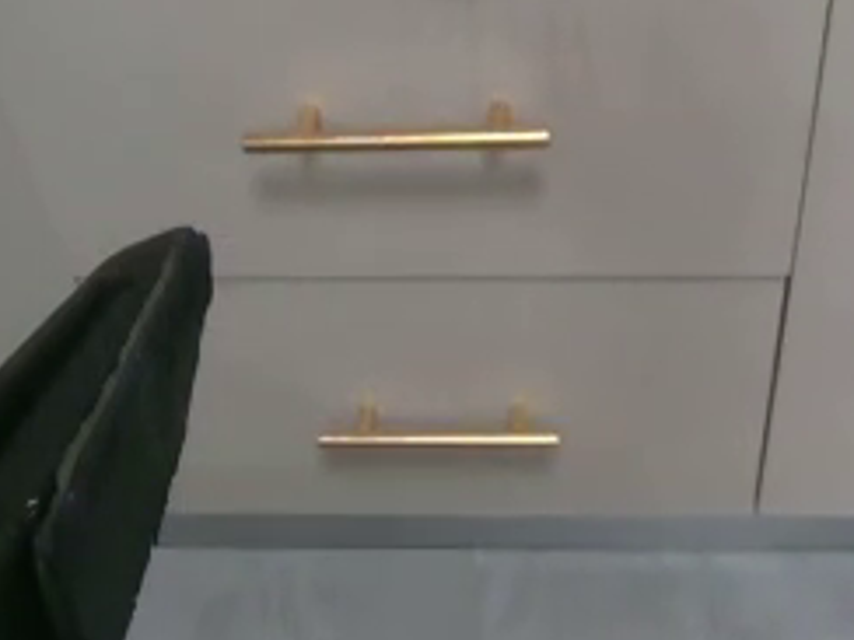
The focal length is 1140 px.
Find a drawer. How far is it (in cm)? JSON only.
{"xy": [614, 8], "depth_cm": 54.1}
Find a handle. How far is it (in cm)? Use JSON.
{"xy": [386, 138], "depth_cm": 57.8}
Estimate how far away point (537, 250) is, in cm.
65.0
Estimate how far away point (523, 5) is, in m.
0.541
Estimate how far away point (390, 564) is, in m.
0.812
